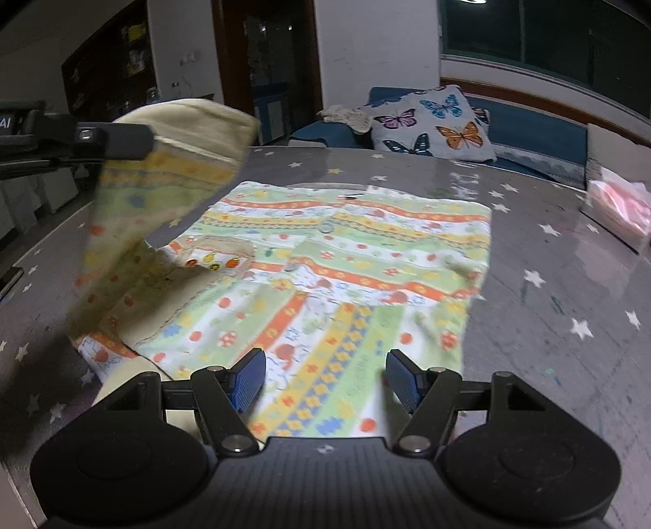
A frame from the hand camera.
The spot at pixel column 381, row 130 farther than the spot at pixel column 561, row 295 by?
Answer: by 114.6 centimeters
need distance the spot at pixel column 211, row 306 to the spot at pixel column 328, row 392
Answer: Somewhere around 10.7 centimeters.
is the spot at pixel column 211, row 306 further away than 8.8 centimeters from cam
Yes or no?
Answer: Yes
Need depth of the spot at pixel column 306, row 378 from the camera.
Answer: Depth: 17.1 centimeters.
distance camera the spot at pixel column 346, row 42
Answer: Close to 150.1 centimeters.
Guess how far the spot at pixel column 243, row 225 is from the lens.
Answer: It's 34.3 centimeters away.
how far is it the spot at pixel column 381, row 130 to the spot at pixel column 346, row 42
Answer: I'd say 81.8 centimeters.
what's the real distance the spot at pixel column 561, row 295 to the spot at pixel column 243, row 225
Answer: It's about 34.6 centimeters.
